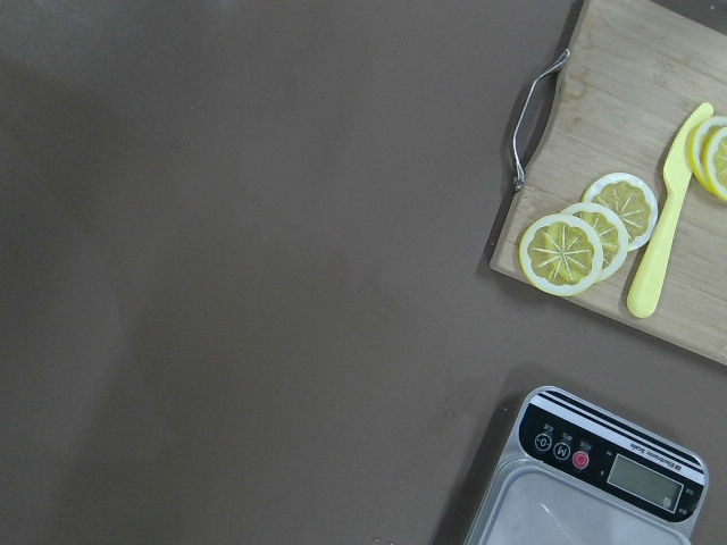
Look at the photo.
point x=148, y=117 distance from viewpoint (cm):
38.0
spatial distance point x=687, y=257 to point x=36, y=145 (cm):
47.9
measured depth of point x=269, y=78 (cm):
39.0
